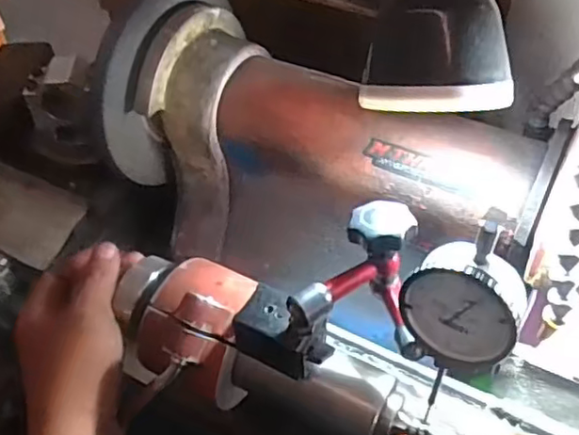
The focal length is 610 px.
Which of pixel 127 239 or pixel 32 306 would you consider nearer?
pixel 32 306

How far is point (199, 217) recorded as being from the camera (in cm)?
58.8

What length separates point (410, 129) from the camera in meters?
0.439

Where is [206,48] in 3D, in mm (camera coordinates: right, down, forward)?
(-69, -141, 508)

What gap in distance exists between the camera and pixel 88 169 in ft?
2.015

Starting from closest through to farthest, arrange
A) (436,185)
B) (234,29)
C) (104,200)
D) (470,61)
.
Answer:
(470,61)
(436,185)
(234,29)
(104,200)

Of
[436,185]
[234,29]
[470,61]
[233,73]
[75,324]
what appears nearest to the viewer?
[470,61]

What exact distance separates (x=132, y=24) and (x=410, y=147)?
23.9cm

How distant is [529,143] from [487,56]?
13.4 cm

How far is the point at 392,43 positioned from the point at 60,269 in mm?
271

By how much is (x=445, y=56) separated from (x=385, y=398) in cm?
19.5

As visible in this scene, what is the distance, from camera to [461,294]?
0.278 meters

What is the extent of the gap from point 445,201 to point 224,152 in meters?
0.200

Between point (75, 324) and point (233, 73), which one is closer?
point (75, 324)

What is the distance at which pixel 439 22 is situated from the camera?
0.311 metres

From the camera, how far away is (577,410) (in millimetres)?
477

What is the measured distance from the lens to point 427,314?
0.964ft

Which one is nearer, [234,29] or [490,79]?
[490,79]

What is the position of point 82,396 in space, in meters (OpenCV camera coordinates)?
(-0.120, 0.104, 0.356)

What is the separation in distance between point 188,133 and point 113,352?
0.208 meters

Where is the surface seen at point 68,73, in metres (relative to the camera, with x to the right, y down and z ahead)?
(-0.196, -0.127, 0.542)

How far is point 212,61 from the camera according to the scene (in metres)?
0.496

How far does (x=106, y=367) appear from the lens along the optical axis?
1.207 feet
